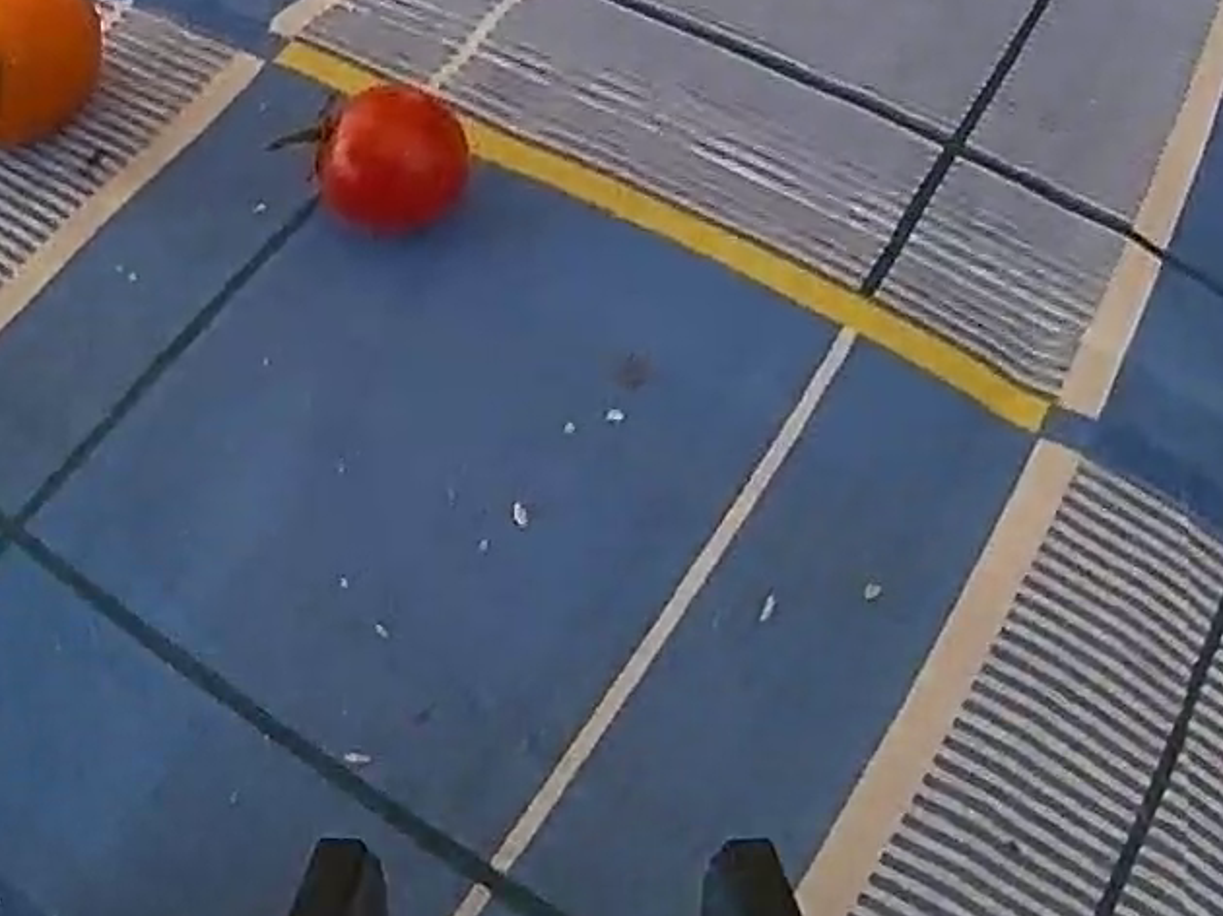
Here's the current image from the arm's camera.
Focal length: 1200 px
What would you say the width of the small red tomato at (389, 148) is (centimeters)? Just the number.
2.6

